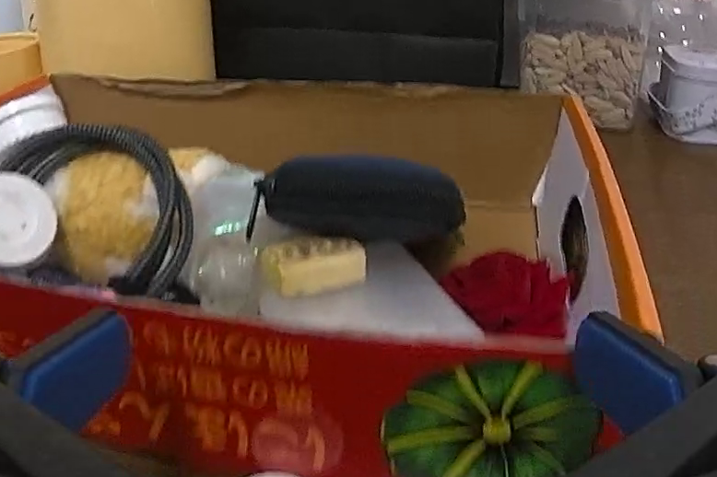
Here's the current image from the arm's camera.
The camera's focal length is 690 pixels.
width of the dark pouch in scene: 0.029 m.
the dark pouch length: 0.073 m.
